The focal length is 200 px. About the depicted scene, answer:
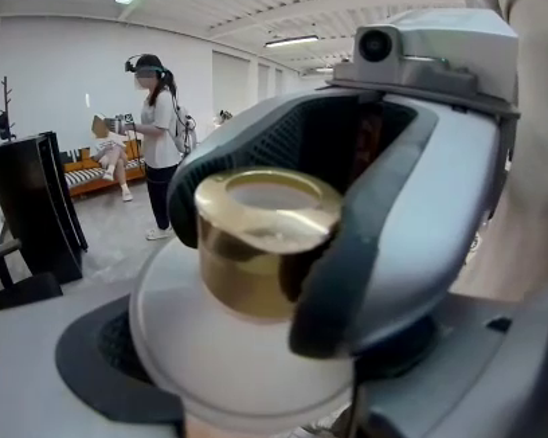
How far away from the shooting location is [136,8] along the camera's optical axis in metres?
1.758

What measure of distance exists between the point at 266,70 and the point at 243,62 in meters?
0.711

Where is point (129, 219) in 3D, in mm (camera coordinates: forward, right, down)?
(2090, -1688, 75)

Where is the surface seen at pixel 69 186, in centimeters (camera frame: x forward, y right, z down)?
(198.9, -278.3, -29.4)

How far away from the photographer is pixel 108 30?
1.746m

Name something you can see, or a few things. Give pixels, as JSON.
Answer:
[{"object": "gold cap", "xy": [262, 239]}]

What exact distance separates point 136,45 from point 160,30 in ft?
2.055

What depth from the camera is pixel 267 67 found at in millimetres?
4770

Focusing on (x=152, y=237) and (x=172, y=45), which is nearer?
(x=152, y=237)

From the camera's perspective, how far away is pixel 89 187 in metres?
2.249

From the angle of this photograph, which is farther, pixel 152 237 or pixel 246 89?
pixel 246 89

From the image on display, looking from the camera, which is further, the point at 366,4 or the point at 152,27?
the point at 152,27

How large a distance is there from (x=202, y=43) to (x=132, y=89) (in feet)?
6.655

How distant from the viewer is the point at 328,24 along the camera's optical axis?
9.652ft

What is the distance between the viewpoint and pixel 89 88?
6.676 ft

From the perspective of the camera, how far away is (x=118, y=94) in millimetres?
2490

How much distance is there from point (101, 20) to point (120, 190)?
2915 mm

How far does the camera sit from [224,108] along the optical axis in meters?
4.679
